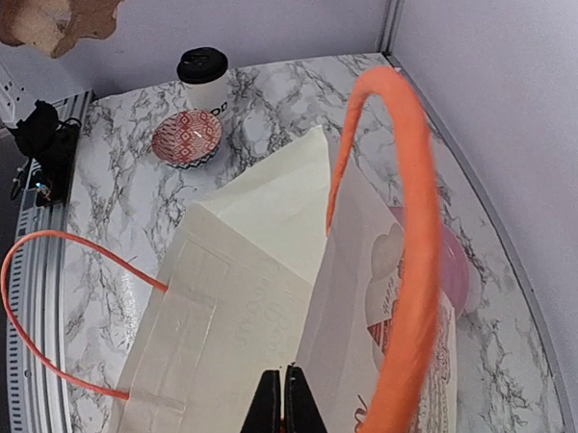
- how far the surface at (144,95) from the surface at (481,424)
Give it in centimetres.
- Around 85.1 centimetres.
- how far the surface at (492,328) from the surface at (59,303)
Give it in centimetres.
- Around 65.4 centimetres.
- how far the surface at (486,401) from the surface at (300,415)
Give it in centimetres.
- Around 45.1 centimetres.
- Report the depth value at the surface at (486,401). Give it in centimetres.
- Somewhere near 35.8 centimetres.
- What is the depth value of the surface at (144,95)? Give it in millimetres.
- 642 millimetres or so.
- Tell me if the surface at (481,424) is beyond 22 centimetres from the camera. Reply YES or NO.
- YES
